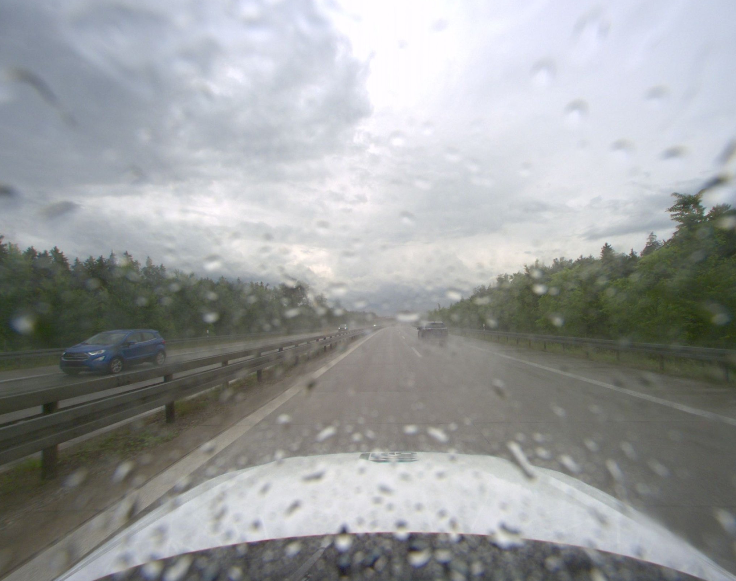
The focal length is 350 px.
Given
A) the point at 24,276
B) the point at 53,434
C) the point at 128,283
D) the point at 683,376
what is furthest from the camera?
the point at 128,283

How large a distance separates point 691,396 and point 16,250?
93.0 ft

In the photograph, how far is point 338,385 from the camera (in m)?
8.38

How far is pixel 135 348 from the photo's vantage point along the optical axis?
1451 cm

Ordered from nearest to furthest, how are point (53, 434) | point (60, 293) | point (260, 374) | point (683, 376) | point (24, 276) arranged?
point (53, 434)
point (683, 376)
point (260, 374)
point (24, 276)
point (60, 293)

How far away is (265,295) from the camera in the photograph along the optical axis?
54620 mm

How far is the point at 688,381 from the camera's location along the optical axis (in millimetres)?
8007

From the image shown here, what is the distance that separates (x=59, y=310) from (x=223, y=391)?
1880 cm

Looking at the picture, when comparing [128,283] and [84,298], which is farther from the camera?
[128,283]

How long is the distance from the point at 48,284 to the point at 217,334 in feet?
64.3

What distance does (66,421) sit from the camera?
3685 mm

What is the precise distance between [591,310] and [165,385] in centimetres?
2091

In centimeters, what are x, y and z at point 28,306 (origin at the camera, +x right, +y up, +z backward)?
(-1888, -99, -2052)

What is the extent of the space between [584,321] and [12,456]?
23.0m

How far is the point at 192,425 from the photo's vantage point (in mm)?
5346

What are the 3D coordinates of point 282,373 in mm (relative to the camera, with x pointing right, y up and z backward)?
(-2697, -2644, -11118)

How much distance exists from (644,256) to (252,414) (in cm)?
1700

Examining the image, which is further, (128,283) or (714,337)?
(128,283)

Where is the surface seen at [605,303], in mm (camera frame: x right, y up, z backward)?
(12452, -736, -17890)

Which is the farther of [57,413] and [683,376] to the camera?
[683,376]

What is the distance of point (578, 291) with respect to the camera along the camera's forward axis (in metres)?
21.8

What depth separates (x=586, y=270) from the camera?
65.8 ft

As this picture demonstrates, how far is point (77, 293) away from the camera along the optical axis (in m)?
21.8
